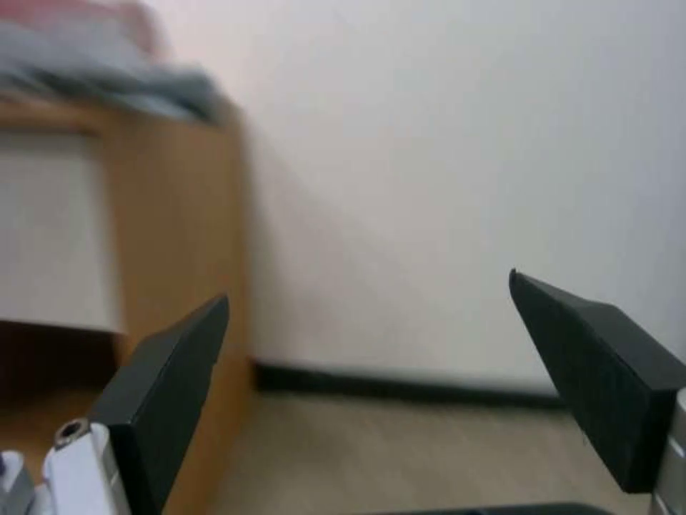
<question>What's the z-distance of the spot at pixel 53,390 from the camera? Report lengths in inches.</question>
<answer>approx. 25.1 in</answer>
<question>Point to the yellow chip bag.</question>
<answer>I don't see the yellow chip bag anywhere in the frame.</answer>
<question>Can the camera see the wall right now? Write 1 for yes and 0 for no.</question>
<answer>1</answer>
